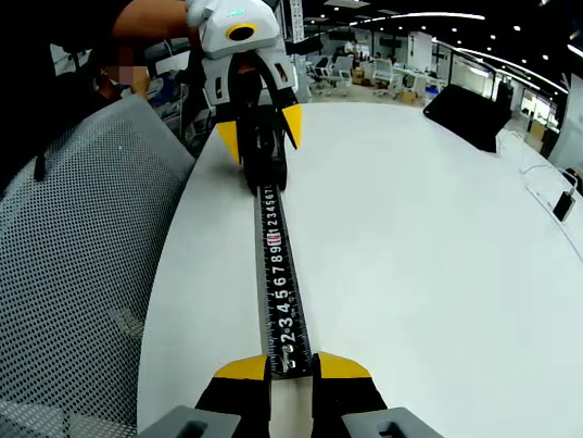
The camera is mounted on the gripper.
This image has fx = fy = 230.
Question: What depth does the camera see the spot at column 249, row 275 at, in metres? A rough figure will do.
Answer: 0.17 m from the camera.

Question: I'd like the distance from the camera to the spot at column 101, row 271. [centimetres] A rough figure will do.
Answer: Approximately 15 cm.

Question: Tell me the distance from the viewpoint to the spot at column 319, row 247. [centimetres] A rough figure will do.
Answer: Looks like 18 cm.

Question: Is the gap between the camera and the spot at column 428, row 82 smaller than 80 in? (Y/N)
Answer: N

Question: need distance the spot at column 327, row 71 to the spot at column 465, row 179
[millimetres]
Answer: I'd say 3915 mm.

